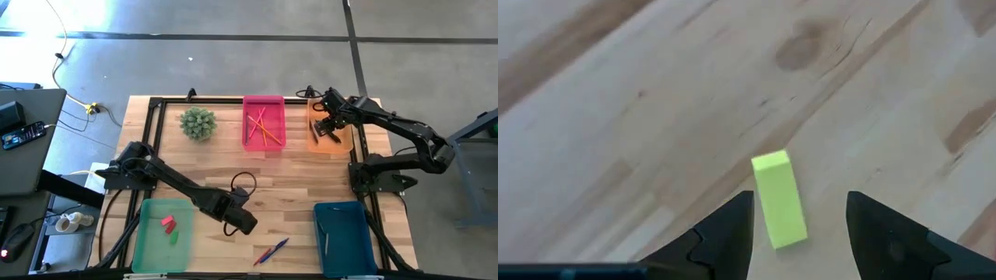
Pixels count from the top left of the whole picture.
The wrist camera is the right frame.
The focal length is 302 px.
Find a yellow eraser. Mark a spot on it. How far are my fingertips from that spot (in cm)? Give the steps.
Where the fingertips would meet: at (805, 207), depth ≈ 11.0 cm
Yellow eraser: at (778, 198), depth ≈ 16.2 cm
Forward = object depth - fingertip depth = 16.2 - 11.0 = 5.2 cm
Right of the fingertips ≈ -1.0 cm
Down from the fingertips ≈ 0.5 cm
Total distance = sqrt(forward^2 + right^2 + down^2) = sqrt(5.2^2 + (-1.0)^2 + 0.5^2) = 5.3 cm
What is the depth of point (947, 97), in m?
0.19
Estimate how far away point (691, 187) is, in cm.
15.7
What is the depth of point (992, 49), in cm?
19.8
